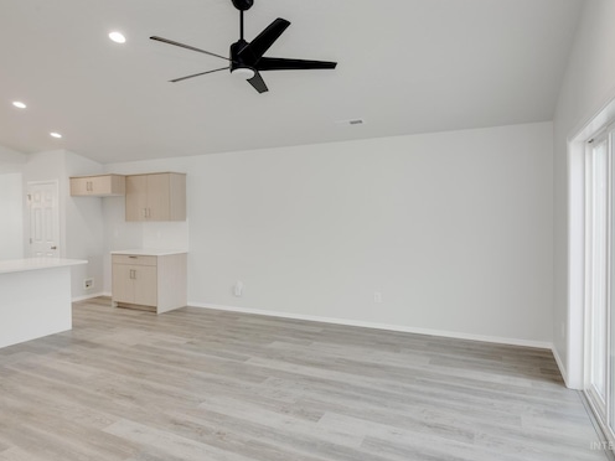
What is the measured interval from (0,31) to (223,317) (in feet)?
13.5

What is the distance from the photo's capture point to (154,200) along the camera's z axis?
6.18 meters

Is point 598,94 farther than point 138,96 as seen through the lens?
No

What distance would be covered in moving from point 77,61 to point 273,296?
3773mm

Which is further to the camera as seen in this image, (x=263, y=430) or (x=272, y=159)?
(x=272, y=159)

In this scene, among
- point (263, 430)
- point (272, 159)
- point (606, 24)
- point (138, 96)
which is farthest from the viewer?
point (272, 159)

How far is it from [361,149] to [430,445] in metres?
3.54

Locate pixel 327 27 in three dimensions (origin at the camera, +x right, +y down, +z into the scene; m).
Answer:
(0.16, -1.59, 3.06)

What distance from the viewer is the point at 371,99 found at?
13.5 ft

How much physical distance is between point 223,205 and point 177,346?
2.40 m

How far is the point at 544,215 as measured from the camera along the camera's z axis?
4369 millimetres

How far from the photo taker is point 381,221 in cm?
507

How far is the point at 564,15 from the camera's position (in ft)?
9.28

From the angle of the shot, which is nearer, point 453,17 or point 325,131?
point 453,17

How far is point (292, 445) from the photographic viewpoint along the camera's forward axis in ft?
8.22

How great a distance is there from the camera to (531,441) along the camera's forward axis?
261cm

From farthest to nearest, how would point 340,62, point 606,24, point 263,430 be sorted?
1. point 340,62
2. point 263,430
3. point 606,24

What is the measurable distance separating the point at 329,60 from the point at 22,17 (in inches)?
103

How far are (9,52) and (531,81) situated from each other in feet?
16.1

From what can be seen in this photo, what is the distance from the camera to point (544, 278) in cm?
438

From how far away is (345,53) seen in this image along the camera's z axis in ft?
11.1

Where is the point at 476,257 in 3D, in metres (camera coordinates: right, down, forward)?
(1.94, 0.30, 4.65)

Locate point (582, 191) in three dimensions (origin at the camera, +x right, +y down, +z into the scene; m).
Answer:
(2.23, -0.32, 3.34)
